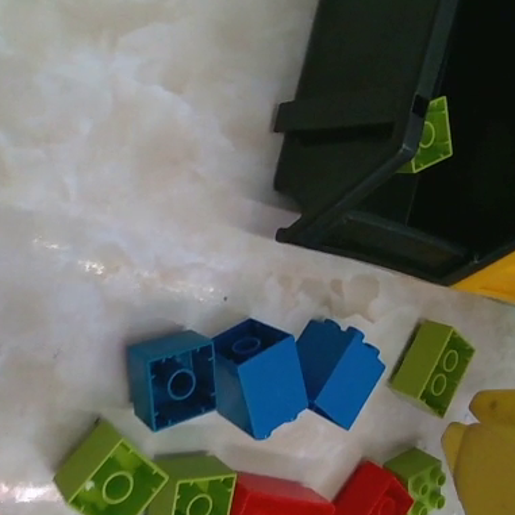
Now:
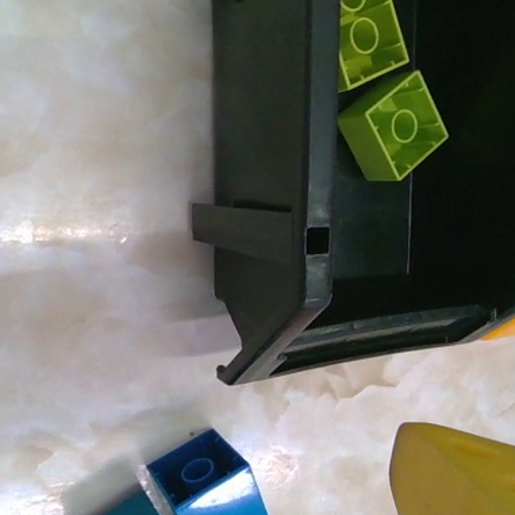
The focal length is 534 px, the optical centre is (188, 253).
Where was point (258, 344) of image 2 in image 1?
[336, 193]
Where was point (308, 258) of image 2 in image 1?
[411, 116]
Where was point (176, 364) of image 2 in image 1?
[230, 232]
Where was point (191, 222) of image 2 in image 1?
[275, 117]
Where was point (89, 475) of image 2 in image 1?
[141, 302]
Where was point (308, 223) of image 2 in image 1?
[417, 91]
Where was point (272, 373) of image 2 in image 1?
[320, 243]
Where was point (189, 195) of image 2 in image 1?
[276, 97]
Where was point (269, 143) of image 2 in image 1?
[378, 50]
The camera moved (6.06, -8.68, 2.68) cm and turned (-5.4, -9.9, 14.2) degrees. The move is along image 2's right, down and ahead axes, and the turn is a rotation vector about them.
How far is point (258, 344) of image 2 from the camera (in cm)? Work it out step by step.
In image 1: (336, 193)
Lens distortion: small
With the camera's turn undone = (336, 193) rotated by (5.4, 9.9, -14.2) degrees = (416, 86)
Disparity in y = 86 − 344 = -258 px
Pixels from centre = 86 − 253 = -167 px
Depth = (focal length × move down − pixels from centre × move ahead) ÷ disparity = (534 × (-8.68) − (-167) × 2.68) ÷ (-258) = (-4635.12 − (-447.56)) ÷ (-258) = -4187.56 ÷ (-258) = 16.2 cm
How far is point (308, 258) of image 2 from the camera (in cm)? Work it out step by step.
In image 1: (411, 116)
Lens distortion: small
With the camera's turn undone = (411, 116) rotated by (5.4, 9.9, -14.2) degrees = (485, -24)
Disparity in y = -24 − 258 = -282 px
Pixels from centre = -24 − 253 = -277 px
Depth = (focal length × move down − pixels from centre × move ahead) ÷ disparity = (534 × (-8.68) − (-277) × 2.68) ÷ (-282) = (-4635.12 − (-742.36)) ÷ (-282) = -3892.76 ÷ (-282) = 13.8 cm
